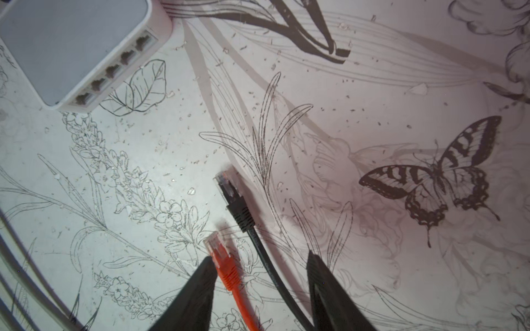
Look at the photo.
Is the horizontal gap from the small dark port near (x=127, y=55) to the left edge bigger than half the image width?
no
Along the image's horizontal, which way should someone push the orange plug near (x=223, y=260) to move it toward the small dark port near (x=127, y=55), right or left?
left
